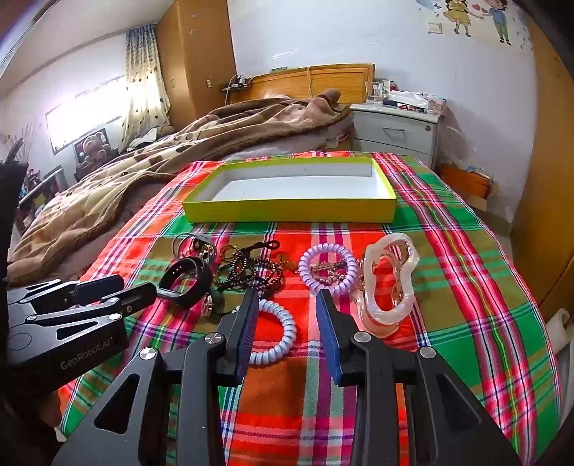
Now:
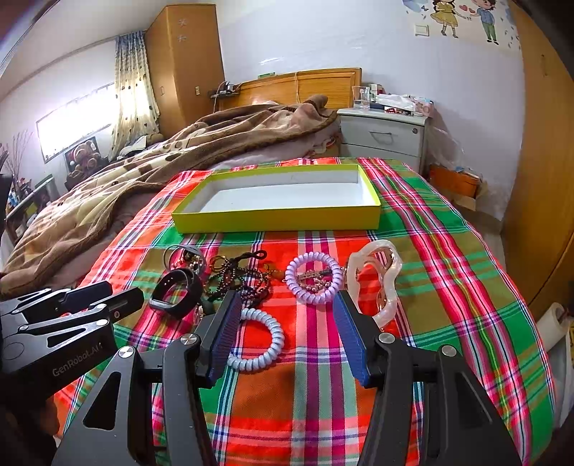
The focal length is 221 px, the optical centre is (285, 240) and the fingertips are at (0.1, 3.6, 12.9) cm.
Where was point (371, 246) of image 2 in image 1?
[387, 239]
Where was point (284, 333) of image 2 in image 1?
[296, 326]
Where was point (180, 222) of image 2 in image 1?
[191, 211]
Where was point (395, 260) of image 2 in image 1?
[411, 253]
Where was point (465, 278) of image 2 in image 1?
[479, 276]
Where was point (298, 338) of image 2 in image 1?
[311, 332]
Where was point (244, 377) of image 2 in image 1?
[253, 371]
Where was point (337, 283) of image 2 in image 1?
[352, 276]
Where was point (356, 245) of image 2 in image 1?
[370, 238]
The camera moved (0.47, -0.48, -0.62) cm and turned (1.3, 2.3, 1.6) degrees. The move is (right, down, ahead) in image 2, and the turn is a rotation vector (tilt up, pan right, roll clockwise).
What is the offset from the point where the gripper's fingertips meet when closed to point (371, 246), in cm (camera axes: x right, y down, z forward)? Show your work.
In image 1: (387, 239)
Lens distortion: small
With the camera's turn undone = (387, 239) rotated by (-1.3, -2.3, -1.6) degrees = (376, 241)
Parallax in x = 376 − 371 = 5 px, too small to triangulate
Depth by eye ≈ 19.0 cm
Right of the camera ≈ 7.8 cm
Down from the camera ≈ 0.5 cm
Offset = (right, down, depth) − fingertips = (7.8, 0.5, 19.0) − (0.1, 3.6, 12.9) = (7.7, -3.1, 6.1) cm
Is that point where the fingertips would close? no
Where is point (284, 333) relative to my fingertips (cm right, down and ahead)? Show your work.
In image 1: (296, 326)
Lens distortion: small
With the camera's turn undone = (296, 326) rotated by (-1.3, -2.3, -1.6) degrees = (290, 331)
Parallax in x = 290 − 284 = 6 px, too small to triangulate
Depth by eye ≈ 16.5 cm
Right of the camera ≈ -0.1 cm
Down from the camera ≈ 7.4 cm
Offset = (right, down, depth) − fingertips = (-0.1, 7.4, 16.5) − (0.1, 3.6, 12.9) = (-0.2, 3.8, 3.6) cm
Is that point where the fingertips would close? no
